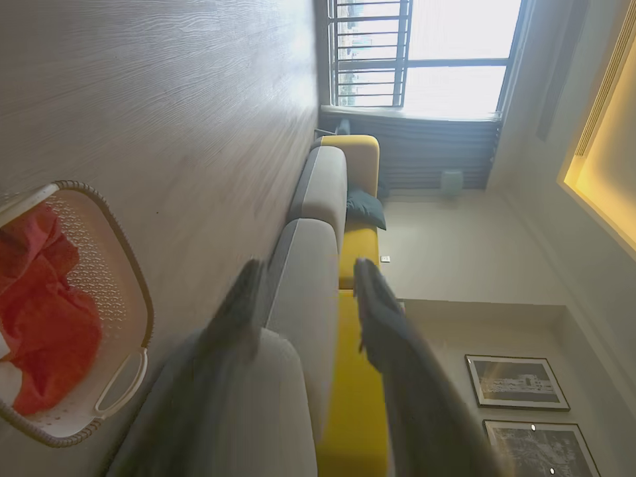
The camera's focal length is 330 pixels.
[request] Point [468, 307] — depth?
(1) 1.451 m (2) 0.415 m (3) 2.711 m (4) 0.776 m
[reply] (3) 2.711 m
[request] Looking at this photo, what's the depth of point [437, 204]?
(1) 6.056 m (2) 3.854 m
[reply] (2) 3.854 m
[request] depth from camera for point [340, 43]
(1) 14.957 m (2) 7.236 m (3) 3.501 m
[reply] (3) 3.501 m
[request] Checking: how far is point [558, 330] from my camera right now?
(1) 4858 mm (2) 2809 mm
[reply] (2) 2809 mm
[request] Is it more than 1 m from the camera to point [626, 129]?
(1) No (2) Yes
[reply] (2) Yes
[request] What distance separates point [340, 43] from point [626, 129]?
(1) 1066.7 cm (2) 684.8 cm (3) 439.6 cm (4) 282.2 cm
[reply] (4) 282.2 cm
